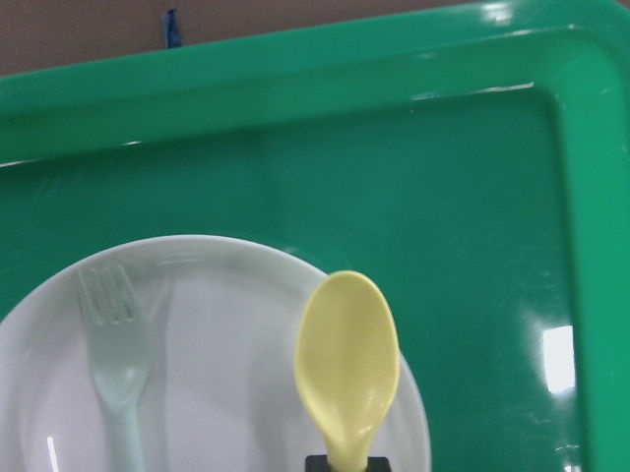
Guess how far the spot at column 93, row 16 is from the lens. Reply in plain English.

Approximately 19.1 centimeters.

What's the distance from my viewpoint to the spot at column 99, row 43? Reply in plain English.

That's 19.1 centimeters.

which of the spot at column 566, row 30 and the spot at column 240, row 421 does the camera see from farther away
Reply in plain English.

The spot at column 240, row 421 is the more distant one.

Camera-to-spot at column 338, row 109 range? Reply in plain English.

The spot at column 338, row 109 sits about 19.2 centimeters away.

